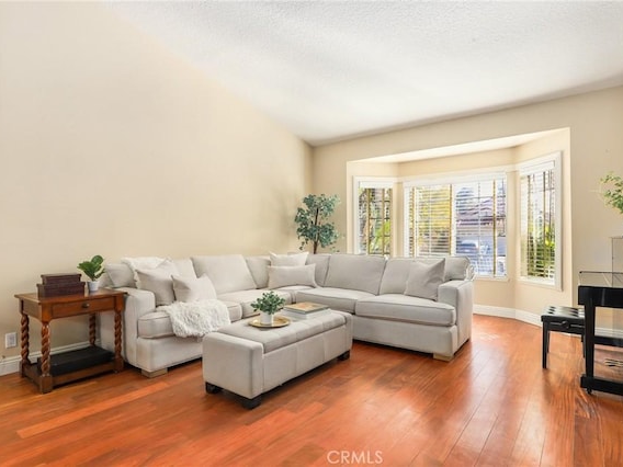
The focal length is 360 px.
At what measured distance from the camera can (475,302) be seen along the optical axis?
554 cm

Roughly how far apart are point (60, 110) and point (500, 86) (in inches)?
182

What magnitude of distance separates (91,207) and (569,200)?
533 cm

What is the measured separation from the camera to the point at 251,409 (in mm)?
2444

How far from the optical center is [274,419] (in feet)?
7.60

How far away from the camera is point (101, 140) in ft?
12.2

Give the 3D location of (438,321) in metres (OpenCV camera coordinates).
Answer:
(1.20, 0.84, 3.44)

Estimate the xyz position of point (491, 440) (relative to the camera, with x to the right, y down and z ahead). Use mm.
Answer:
(1043, 1196, 2100)

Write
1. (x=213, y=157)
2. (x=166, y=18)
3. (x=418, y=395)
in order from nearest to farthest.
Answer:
(x=418, y=395)
(x=166, y=18)
(x=213, y=157)

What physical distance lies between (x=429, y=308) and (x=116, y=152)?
3.64 metres

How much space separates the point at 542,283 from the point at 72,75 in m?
5.92

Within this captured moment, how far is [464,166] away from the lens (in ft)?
18.5

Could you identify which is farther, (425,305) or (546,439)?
(425,305)

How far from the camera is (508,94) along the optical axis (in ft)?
14.1

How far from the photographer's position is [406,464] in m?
1.87

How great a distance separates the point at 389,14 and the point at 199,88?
2.61 meters

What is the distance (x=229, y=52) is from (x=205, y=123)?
98 centimetres

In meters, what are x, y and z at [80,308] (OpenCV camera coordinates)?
(-1.90, 0.62, 2.92)

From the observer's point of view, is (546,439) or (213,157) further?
(213,157)

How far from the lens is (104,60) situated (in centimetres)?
373

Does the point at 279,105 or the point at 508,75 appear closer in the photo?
the point at 508,75

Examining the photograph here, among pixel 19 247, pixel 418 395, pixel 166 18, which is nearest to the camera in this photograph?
pixel 418 395

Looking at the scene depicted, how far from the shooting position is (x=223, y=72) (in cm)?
466
